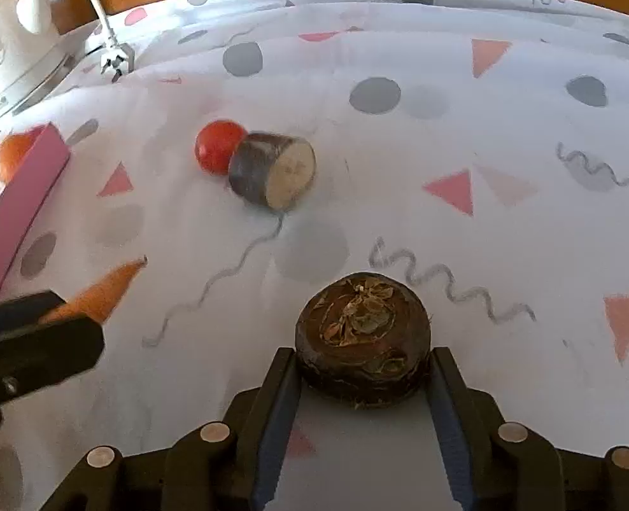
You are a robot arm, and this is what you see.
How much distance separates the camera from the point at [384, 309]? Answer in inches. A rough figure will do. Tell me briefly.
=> Around 4 inches.
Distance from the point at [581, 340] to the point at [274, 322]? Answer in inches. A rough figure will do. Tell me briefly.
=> 4 inches
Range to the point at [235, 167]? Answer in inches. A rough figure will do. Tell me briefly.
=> 6 inches, roughly.
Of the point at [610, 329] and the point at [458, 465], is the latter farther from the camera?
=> No
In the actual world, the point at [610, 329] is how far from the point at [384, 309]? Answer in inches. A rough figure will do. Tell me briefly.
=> Approximately 4 inches.
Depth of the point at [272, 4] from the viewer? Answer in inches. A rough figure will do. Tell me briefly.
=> Looks like 13 inches.
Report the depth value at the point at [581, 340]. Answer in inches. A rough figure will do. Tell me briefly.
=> Around 5 inches.
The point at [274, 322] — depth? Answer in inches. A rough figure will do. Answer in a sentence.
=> That's 6 inches.
